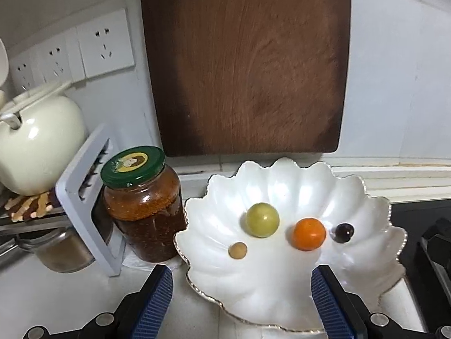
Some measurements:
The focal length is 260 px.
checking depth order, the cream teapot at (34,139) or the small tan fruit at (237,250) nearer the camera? cream teapot
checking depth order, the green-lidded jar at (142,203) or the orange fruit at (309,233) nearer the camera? green-lidded jar
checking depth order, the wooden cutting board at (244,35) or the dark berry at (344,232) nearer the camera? wooden cutting board
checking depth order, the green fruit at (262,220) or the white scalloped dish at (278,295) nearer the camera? white scalloped dish
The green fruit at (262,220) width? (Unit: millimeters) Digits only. 48
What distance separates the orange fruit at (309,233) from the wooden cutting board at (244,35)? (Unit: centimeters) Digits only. 26.9
